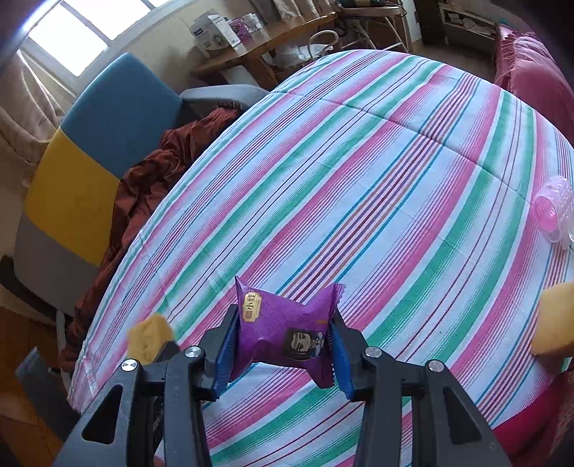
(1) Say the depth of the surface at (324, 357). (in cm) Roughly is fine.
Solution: 10cm.
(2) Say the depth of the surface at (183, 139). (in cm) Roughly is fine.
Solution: 45cm.
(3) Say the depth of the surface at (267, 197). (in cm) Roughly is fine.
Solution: 22cm.
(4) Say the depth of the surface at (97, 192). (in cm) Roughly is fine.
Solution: 58cm.
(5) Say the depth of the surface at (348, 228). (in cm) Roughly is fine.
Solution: 17cm.
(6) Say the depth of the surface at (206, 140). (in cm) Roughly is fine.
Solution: 42cm.
